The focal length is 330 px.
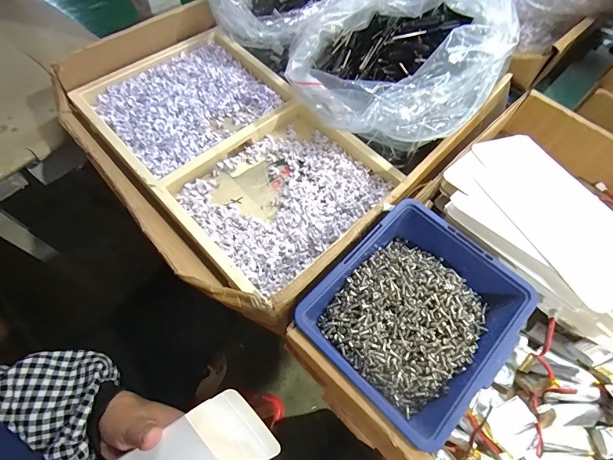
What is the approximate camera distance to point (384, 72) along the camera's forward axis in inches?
14.74

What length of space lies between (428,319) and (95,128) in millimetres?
368

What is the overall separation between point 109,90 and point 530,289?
1.479ft

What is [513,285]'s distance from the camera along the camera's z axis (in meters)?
0.25

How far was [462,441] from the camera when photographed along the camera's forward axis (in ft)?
0.77

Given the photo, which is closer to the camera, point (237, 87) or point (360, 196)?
point (360, 196)

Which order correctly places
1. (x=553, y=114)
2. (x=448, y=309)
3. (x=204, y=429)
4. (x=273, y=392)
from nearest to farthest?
(x=448, y=309), (x=204, y=429), (x=553, y=114), (x=273, y=392)

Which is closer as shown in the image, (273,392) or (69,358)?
(69,358)

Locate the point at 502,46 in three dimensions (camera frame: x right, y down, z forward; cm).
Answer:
(16.6, -15.5, 28.1)

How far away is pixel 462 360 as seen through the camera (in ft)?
0.74

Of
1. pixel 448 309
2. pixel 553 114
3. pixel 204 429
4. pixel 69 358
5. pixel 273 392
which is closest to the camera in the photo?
pixel 448 309

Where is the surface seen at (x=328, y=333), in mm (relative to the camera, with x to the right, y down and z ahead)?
(16, 78, 250)

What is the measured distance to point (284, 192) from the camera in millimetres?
335

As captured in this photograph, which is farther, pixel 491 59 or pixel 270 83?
pixel 270 83

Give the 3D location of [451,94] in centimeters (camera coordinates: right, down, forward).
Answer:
(12.7, -11.9, 29.1)

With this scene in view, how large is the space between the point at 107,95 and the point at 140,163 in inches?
4.36

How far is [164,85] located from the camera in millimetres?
370

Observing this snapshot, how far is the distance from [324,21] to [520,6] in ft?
1.07

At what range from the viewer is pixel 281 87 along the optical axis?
15.21 inches

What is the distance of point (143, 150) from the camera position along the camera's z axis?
1.112ft

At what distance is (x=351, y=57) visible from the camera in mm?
391

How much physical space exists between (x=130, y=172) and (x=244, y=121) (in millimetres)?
133

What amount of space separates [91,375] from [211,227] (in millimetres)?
179
